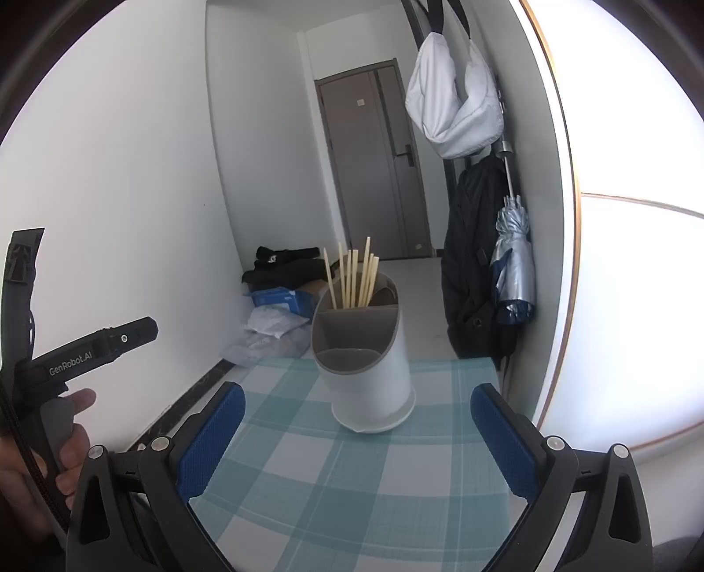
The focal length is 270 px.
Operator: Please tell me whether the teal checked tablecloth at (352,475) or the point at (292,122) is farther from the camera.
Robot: The point at (292,122) is deeper.
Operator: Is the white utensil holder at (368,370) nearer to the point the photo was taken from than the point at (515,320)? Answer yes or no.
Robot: Yes.
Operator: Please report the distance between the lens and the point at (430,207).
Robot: Close to 90.7 in.
